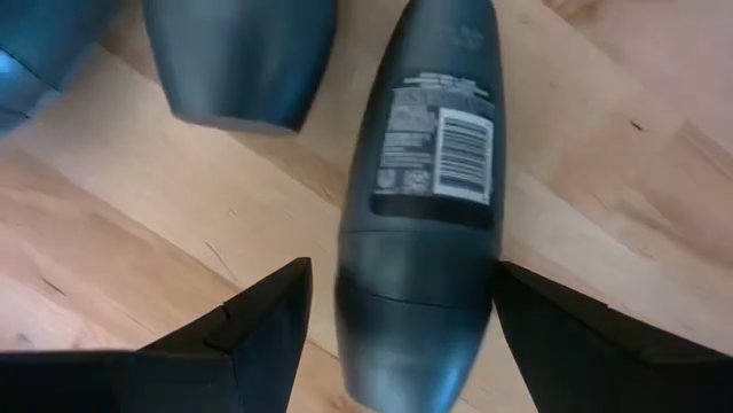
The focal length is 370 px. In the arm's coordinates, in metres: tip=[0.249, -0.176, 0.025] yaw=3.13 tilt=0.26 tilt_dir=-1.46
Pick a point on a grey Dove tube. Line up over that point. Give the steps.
Grey Dove tube: at (424, 208)
Going straight down, the gripper lands at: (403, 275)
Gap right in the image ≈ 0.004 m
Gap up in the image ≈ 0.021 m
Image right, in the arm's axes = (cos(yaw), sin(yaw)) = (cos(3.13), sin(3.13)) = (-1.000, 0.012)
Image up, in the arm's axes = (-sin(yaw), cos(yaw)) = (-0.012, -1.000)
Move = gap right × image right + gap up × image up = 0.004 × (-1.000, 0.012) + 0.021 × (-0.012, -1.000) = (-0.004, -0.021) m
Target = tip + move = (0.249, -0.176) + (-0.004, -0.021) = (0.245, -0.197) m
Distance to move = √((-0.004)² + (-0.021)²) = 0.021 m
Lined up to begin with (within 0.02 m)? 0.021 ≥ 0.02, so no
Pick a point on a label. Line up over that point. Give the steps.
Label: at (439, 135)
Going straight down, the gripper lands at: (403, 275)
Gap right in the image ≈ 0.008 m
Gap up in the image ≈ 0.039 m
Image right, in the arm's axes = (cos(yaw), sin(yaw)) = (cos(3.13), sin(3.13)) = (-1.000, 0.012)
Image up, in the arm's axes = (-sin(yaw), cos(yaw)) = (-0.012, -1.000)
Move = gap right × image right + gap up × image up = 0.008 × (-1.000, 0.012) + 0.039 × (-0.012, -1.000) = (-0.008, -0.039) m
Target = tip + move = (0.249, -0.176) + (-0.008, -0.039) = (0.241, -0.215) m
Distance to move = √((-0.008)² + (-0.039)²) = 0.040 m
Lined up to begin with (within 0.02 m)? 0.040 ≥ 0.02, so no
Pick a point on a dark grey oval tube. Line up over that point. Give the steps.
Dark grey oval tube: at (243, 49)
Going straight down, the gripper lands at: (403, 275)
Gap right in the image ≈ -0.036 m
Gap up in the image ≈ 0.056 m
Image right, in the arm's axes = (cos(yaw), sin(yaw)) = (cos(3.13), sin(3.13)) = (-1.000, 0.012)
Image up, in the arm's axes = (-sin(yaw), cos(yaw)) = (-0.012, -1.000)
Move = gap right × image right + gap up × image up = -0.036 × (-1.000, 0.012) + 0.056 × (-0.012, -1.000) = (0.035, -0.056) m
Target = tip + move = (0.249, -0.176) + (0.035, -0.056) = (0.284, -0.232) m
Distance to move = √(0.035² + (-0.056)²) = 0.066 m
Lined up to begin with (within 0.02 m)? 0.066 ≥ 0.02, so no
